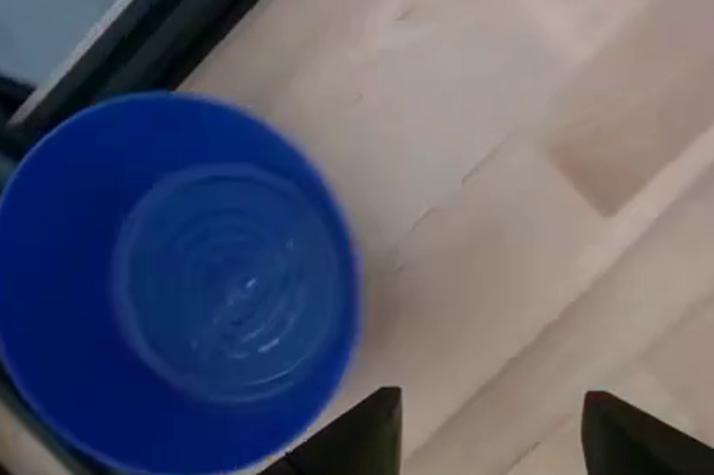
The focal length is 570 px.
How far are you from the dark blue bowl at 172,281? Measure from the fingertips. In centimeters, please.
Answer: about 15.2 centimeters
